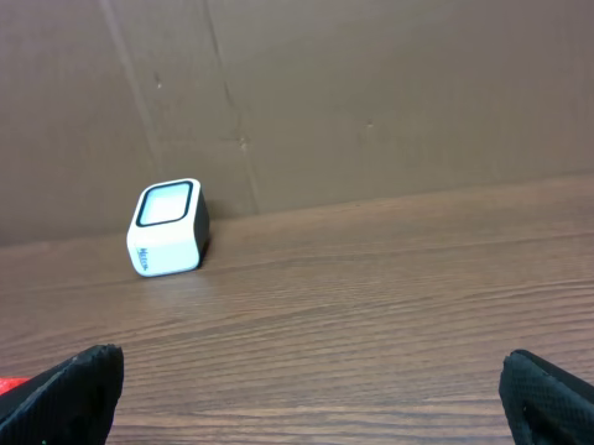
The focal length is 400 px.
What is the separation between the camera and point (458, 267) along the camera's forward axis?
423 mm

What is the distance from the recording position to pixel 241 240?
1.913 feet

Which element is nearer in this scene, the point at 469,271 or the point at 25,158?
the point at 469,271

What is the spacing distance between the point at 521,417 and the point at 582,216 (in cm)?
47.8

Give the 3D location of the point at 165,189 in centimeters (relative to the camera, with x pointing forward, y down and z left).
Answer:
(57.5, -4.7, 18.6)

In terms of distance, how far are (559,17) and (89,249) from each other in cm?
75.0

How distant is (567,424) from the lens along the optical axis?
69 mm

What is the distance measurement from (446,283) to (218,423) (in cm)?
24.9

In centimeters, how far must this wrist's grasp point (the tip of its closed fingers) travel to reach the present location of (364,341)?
27.4

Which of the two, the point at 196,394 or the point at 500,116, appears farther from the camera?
the point at 500,116

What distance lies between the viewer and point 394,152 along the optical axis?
584mm

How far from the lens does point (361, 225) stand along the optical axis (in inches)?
21.68

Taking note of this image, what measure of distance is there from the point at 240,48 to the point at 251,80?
0.04 m

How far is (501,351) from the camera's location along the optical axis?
313 mm

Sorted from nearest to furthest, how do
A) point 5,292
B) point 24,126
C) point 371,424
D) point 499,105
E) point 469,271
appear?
point 371,424 < point 469,271 < point 499,105 < point 5,292 < point 24,126

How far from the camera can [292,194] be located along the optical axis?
0.64m

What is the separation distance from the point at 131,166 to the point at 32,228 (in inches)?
9.87

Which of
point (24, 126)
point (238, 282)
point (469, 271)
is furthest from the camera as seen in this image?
point (24, 126)

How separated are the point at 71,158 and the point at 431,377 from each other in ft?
2.08

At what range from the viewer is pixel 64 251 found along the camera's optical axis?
26.59 inches

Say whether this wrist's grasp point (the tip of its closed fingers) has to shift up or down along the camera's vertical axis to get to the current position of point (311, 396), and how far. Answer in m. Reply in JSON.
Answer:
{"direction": "down", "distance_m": 0.101}

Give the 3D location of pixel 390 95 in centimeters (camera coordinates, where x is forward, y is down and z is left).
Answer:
(54.9, -17.5, -13.0)

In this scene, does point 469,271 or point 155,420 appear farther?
point 469,271

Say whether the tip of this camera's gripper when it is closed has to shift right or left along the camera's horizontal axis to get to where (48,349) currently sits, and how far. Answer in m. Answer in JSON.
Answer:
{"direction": "left", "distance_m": 0.269}

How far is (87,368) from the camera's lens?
8.4 cm

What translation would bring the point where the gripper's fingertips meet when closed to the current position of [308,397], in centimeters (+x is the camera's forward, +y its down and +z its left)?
(21.7, 10.2, -0.6)

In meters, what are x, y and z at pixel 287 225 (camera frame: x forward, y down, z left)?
(0.597, 0.004, 0.013)
